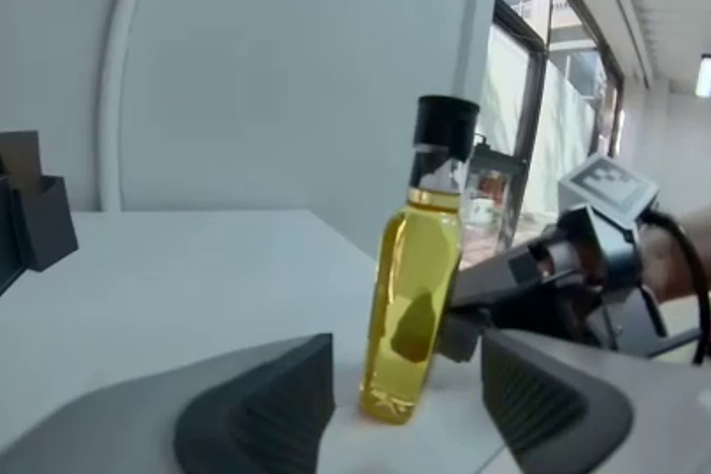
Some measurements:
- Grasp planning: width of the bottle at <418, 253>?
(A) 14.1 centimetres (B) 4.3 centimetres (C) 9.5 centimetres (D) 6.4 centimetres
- B
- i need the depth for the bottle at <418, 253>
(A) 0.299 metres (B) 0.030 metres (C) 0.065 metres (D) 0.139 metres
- D
